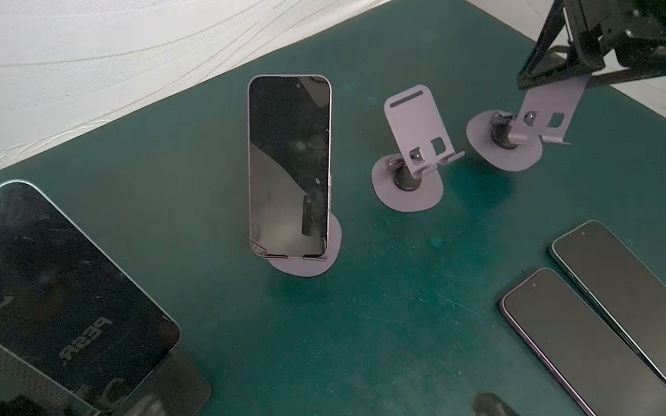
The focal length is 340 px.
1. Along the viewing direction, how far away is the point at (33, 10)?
348 mm
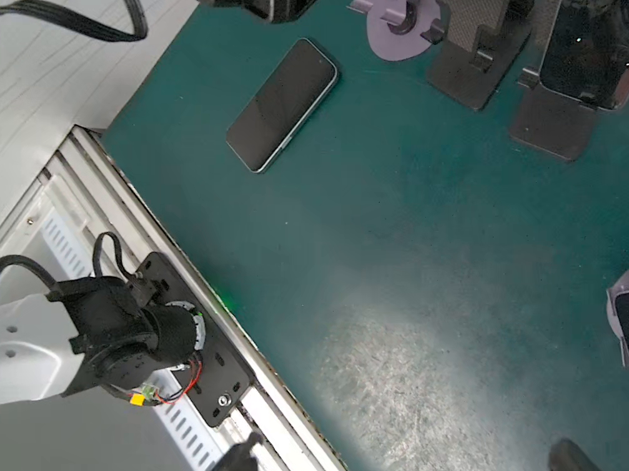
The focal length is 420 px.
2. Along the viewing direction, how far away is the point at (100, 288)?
433 mm
